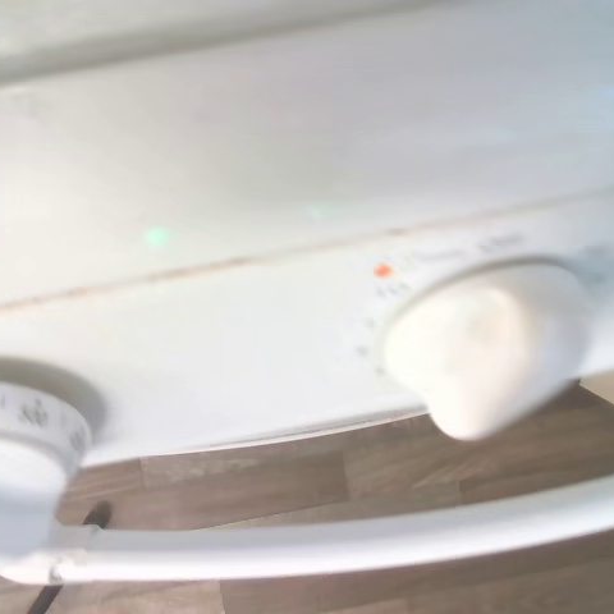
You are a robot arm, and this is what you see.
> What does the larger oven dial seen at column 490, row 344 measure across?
4.8 cm
